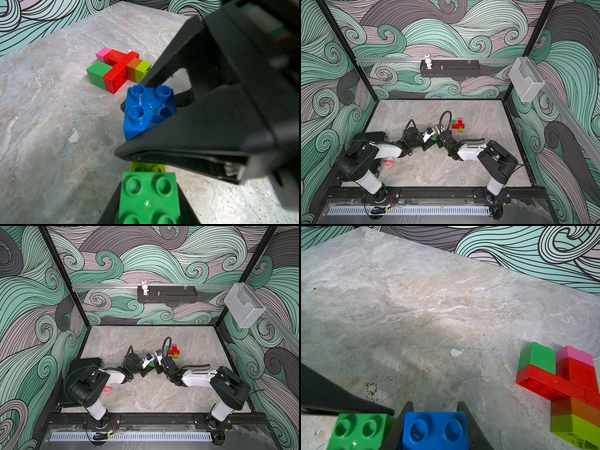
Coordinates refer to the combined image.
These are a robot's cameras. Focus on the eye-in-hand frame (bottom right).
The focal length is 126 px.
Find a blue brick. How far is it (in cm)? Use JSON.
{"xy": [435, 431], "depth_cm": 5.8}
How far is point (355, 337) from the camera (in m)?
0.22
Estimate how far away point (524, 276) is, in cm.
35.2
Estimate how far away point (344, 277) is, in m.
0.30
